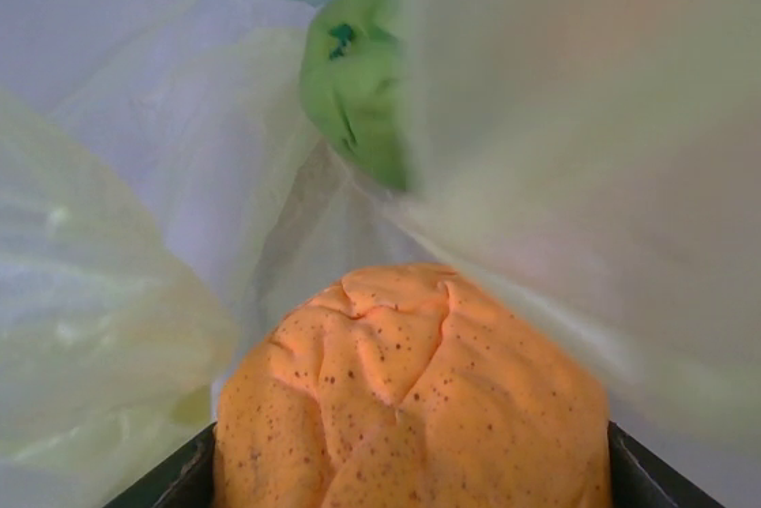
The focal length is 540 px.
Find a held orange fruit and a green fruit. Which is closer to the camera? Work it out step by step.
Held orange fruit: at (410, 392), depth ≈ 7.9 cm
Green fruit: at (354, 98), depth ≈ 16.4 cm
Compare the depths: 7.9 < 16.4
Answer: held orange fruit
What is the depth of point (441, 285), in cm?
9.7
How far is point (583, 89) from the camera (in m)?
0.207
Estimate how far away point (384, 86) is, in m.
0.167
